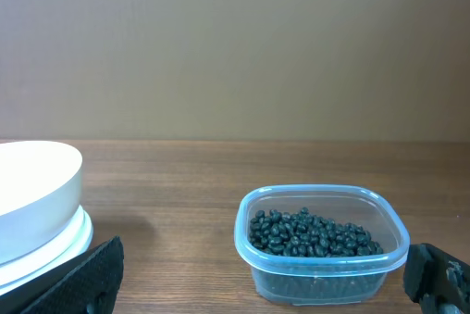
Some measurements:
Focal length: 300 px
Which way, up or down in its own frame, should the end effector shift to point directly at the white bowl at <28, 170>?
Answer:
down
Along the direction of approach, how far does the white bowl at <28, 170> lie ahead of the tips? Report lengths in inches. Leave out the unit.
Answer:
9.6
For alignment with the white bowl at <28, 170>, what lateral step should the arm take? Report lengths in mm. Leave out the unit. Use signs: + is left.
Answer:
296
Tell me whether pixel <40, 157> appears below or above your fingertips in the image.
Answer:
above
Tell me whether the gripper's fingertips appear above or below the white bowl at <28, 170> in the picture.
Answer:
below
